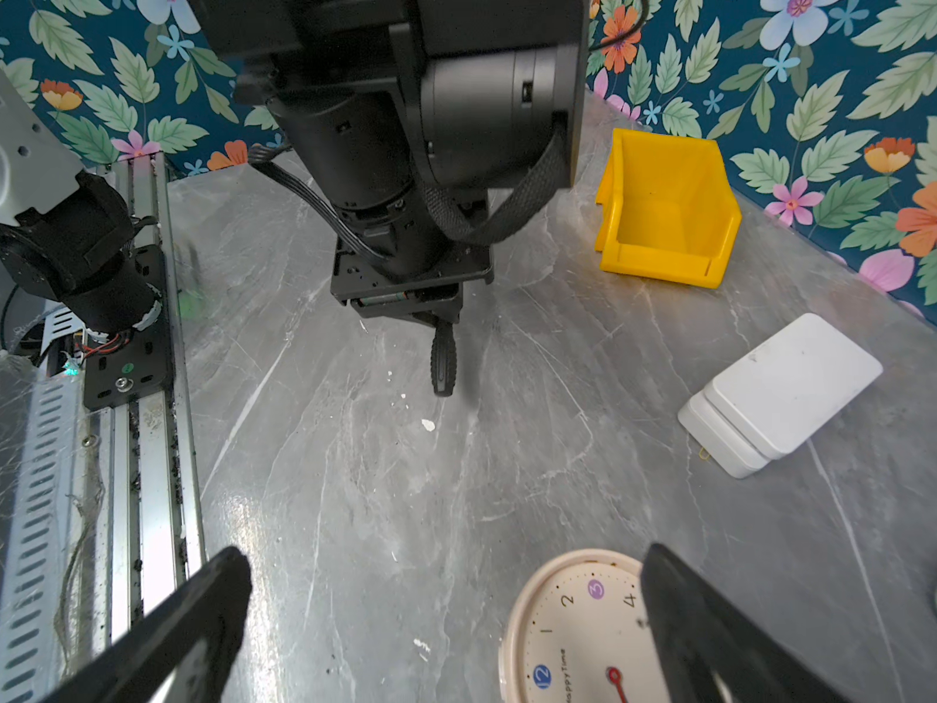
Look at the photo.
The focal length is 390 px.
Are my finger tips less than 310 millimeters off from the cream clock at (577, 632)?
yes
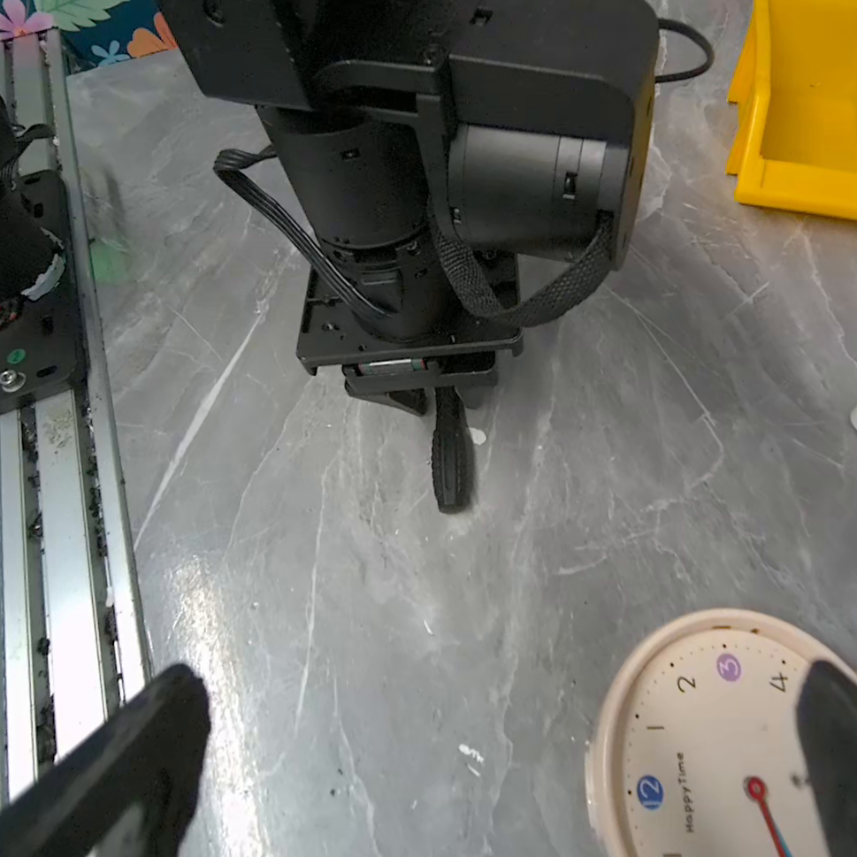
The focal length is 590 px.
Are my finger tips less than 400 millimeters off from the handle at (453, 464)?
yes
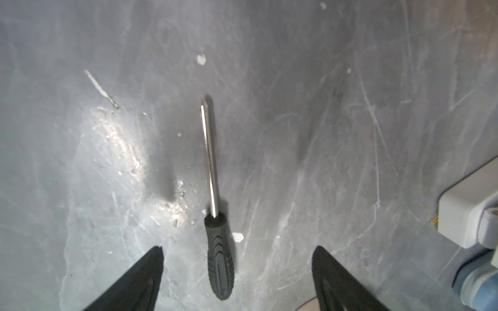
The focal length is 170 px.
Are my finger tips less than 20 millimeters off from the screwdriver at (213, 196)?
no
